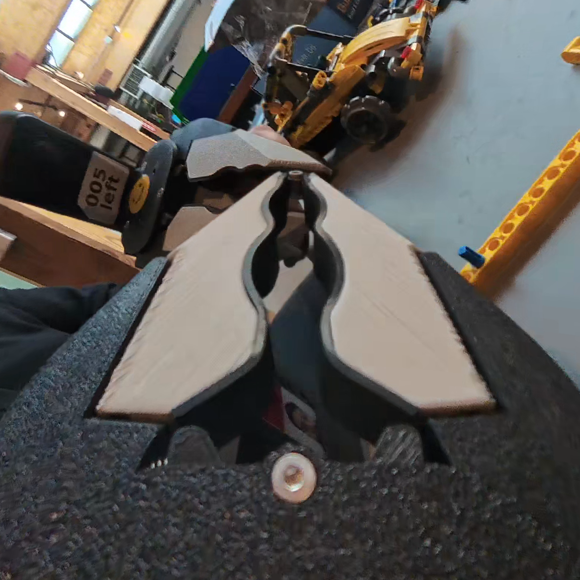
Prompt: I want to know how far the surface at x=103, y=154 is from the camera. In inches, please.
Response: 9.4 in

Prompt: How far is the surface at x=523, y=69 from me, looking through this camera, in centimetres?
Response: 18.4 cm

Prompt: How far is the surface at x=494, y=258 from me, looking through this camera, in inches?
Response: 5.8 in

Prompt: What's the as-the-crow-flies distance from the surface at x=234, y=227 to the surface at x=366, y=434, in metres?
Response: 0.057 m

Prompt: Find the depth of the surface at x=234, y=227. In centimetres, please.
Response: 10.5 cm

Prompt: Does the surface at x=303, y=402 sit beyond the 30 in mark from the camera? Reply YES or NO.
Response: NO

